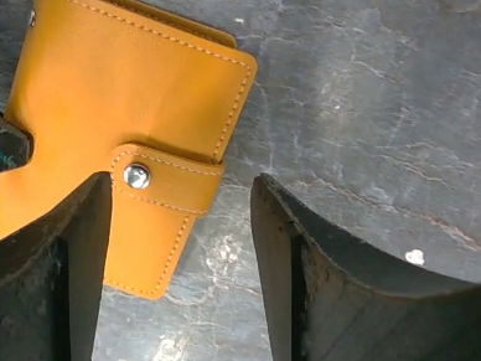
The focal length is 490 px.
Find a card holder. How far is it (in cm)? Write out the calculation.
Position in the image: (132, 89)
Endpoints: (7, 105), (220, 174)
Size in the image = sqrt((220 - 7)^2 + (174 - 105)^2) = 224 px
Real size ≈ 8.1 cm
Distance from the camera = focal length * real size / size in the image = 490 * 8.1 / 224 = 17.7 cm
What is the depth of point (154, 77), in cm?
16.0
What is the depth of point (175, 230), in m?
0.18
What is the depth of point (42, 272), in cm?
8.0
